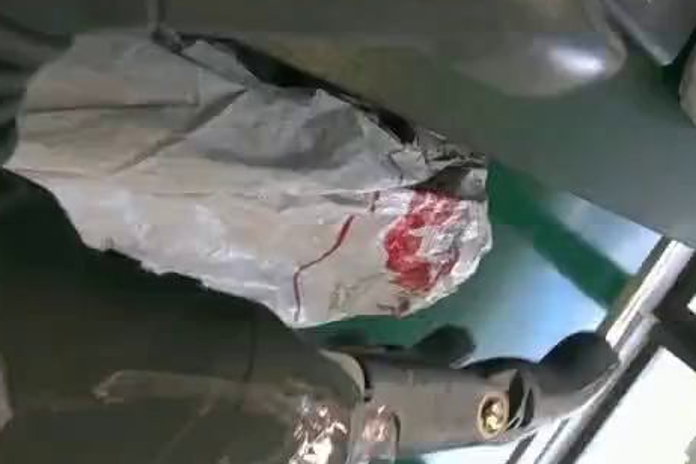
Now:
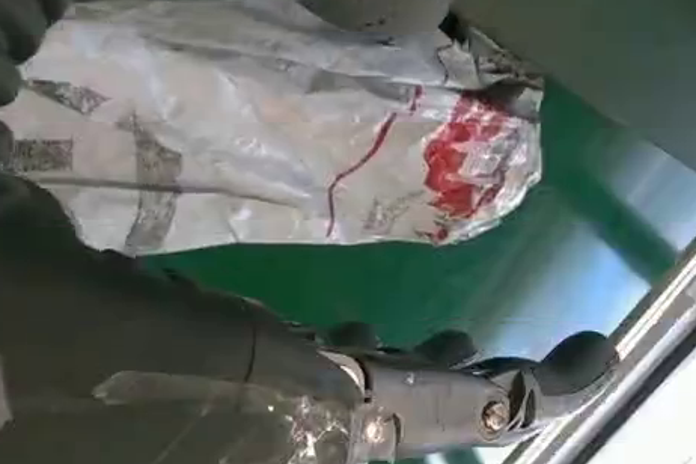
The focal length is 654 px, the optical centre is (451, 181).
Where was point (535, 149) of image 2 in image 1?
[485, 223]
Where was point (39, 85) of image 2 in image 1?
hidden
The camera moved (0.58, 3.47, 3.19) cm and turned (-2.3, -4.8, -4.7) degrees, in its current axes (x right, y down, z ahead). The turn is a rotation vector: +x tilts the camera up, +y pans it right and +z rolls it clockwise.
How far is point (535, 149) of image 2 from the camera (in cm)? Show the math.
In image 1: (485, 223)
Lens distortion: small
Corrected for the turn = (485, 223) rotated by (2.3, 4.8, 4.7) degrees = (538, 202)
Disparity in y = 202 - 149 = 53 px
Pixels from centre = 202 - 181 = 21 px
Depth = (focal length * move down - pixels from centre * move ahead) / disparity = (654 * 3.47 - 21 * 3.19) / 53 = (2269.38 - 66.99) / 53 = 2202.39 / 53 = 41.6 cm
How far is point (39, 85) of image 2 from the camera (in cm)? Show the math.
In image 1: hidden, so can't triangulate
Estimated depth ~ 25.7 cm
